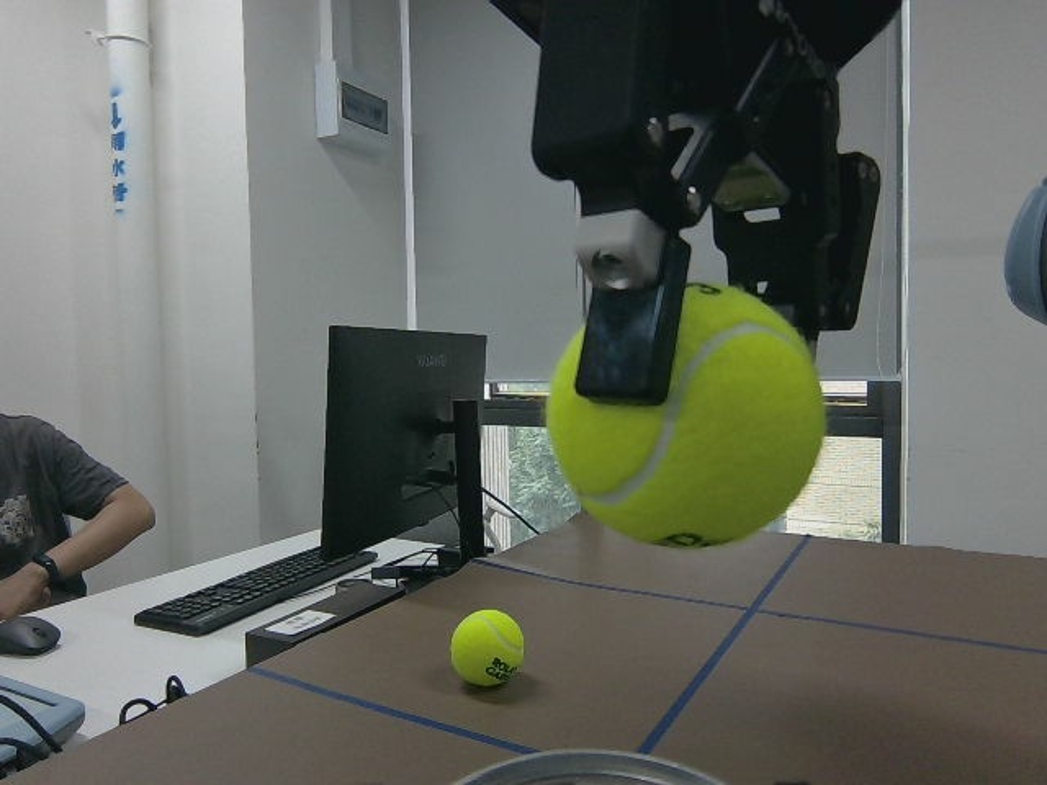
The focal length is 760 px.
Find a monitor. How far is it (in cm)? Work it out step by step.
Position in the image: (404, 388)
Edge pixels: (402, 531), (409, 330)
Span in pixels = √((409 − 402)² + (531 − 330)²) = 201 px
Physical span ≈ 31.7 cm
Depth = focal length × physical span ÷ span in pixels = 760 × 31.7 ÷ 201 = 119.9 cm
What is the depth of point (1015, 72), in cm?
207.8
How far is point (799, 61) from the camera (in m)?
0.205
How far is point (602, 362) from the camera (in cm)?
17.1
